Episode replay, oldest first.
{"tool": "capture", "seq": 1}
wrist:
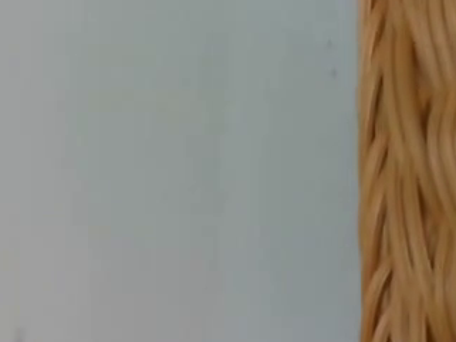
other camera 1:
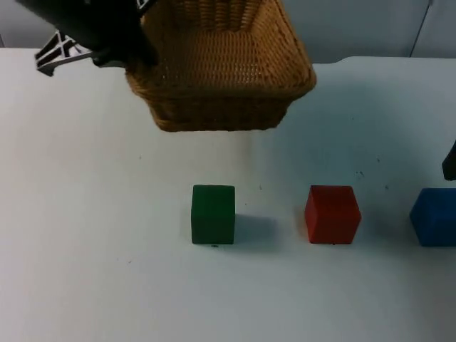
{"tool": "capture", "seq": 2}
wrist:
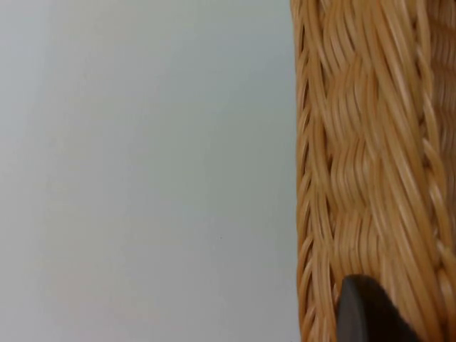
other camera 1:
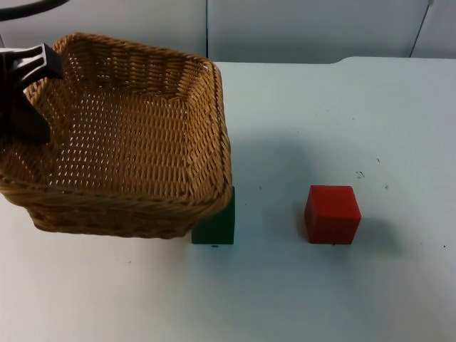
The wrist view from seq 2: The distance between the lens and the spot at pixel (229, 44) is 29.1 cm.
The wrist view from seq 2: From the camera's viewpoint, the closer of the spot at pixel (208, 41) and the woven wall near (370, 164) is the woven wall near (370, 164).
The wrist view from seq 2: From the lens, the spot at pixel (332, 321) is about 12.0 cm away.
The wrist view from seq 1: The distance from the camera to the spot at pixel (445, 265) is 11.9 cm.
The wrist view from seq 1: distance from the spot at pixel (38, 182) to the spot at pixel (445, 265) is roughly 16.5 cm
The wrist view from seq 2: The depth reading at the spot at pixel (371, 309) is 9.3 cm.
